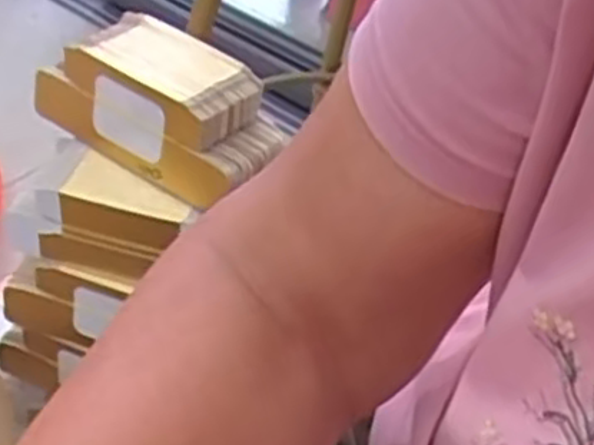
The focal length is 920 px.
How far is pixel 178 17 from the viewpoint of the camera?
1.696 meters

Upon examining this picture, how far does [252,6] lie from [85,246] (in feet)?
3.199

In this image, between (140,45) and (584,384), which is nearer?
(584,384)

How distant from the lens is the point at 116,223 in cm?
69.8

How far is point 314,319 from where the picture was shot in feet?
1.019

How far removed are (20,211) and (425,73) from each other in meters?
0.526

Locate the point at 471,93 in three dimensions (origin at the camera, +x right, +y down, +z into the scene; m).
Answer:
(0.046, -0.034, 0.252)

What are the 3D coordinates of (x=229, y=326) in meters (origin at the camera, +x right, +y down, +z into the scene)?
(-0.023, 0.035, 0.304)

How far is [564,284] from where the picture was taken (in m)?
0.236

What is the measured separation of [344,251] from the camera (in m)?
0.290

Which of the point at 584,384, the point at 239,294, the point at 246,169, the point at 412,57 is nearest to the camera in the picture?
the point at 584,384

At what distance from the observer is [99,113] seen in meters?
0.709

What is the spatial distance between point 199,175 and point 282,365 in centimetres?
38.9

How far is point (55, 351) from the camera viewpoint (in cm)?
79.8

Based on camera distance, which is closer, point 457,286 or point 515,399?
point 515,399

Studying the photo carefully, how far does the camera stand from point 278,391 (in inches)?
12.10

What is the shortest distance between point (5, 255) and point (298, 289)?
84.7 cm

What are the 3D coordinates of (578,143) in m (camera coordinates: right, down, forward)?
(0.067, -0.019, 0.231)

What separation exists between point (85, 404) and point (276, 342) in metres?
0.068

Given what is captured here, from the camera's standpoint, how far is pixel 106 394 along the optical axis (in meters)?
0.280

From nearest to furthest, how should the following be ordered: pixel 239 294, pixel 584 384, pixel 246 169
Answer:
pixel 584 384
pixel 239 294
pixel 246 169

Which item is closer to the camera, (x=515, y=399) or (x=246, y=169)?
(x=515, y=399)
